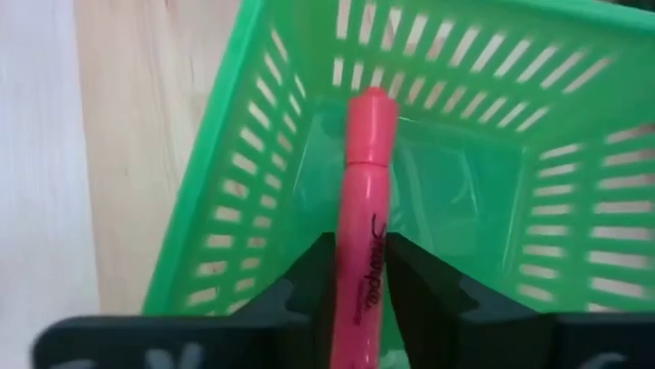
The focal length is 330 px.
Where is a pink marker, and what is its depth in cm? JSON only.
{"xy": [368, 206], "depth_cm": 9.3}
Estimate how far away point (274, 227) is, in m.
0.12
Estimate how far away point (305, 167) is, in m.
0.13
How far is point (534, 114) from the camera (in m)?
0.12
